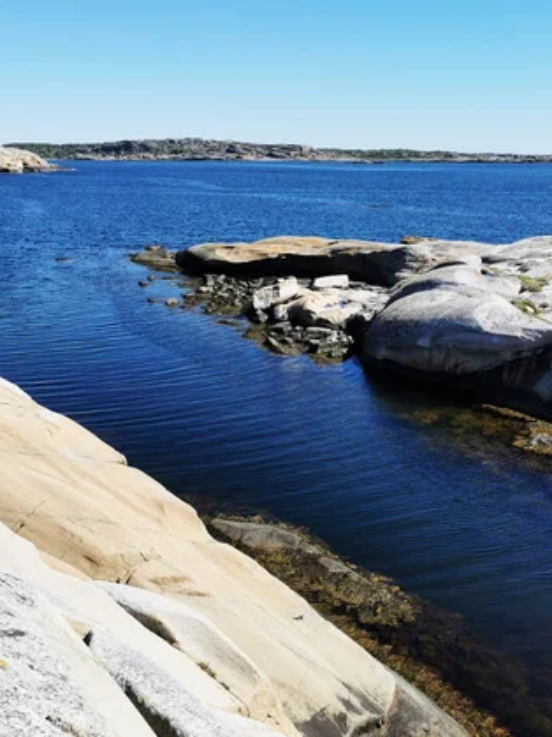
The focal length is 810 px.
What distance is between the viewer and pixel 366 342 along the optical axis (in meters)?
29.5

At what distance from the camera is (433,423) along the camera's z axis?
23.9m

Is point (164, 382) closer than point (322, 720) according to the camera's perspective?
No

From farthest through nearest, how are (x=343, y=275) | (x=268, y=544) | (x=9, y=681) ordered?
(x=343, y=275), (x=268, y=544), (x=9, y=681)

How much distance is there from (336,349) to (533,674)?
20010 mm

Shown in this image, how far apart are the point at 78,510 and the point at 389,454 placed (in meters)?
11.3

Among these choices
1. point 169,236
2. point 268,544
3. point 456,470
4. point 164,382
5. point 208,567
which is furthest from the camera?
point 169,236

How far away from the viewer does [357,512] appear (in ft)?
58.3

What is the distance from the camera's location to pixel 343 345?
3221 cm

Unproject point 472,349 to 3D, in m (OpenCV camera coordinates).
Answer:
(6.23, -0.62, 25.33)

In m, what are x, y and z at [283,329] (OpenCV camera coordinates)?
(0.35, -1.64, 33.84)

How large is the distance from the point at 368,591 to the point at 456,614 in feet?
5.19

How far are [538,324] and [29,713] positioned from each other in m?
22.4

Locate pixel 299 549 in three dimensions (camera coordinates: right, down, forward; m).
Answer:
(0.47, 3.49, 15.81)

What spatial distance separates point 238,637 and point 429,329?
706 inches

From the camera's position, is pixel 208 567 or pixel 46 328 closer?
pixel 208 567

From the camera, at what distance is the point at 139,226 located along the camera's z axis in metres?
78.3

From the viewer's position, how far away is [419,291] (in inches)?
1171

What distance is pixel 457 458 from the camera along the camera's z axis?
21152 mm

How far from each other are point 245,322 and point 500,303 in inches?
524

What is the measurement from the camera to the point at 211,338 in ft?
108

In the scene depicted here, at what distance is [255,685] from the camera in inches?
343

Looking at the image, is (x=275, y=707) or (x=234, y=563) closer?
(x=275, y=707)
